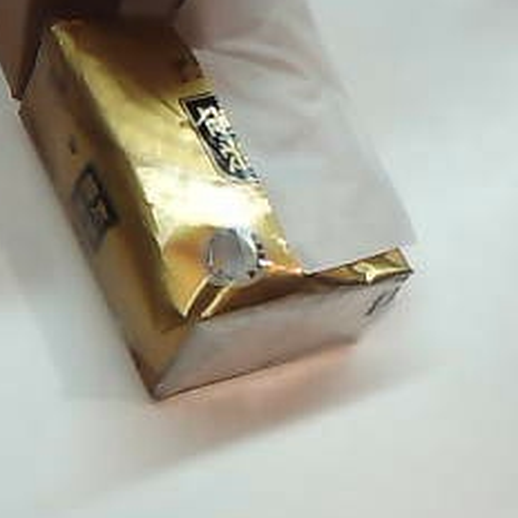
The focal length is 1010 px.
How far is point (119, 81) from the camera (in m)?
0.37
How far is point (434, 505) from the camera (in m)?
0.41
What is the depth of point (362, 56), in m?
0.52
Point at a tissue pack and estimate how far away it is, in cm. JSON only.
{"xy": [215, 302], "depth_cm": 34.4}
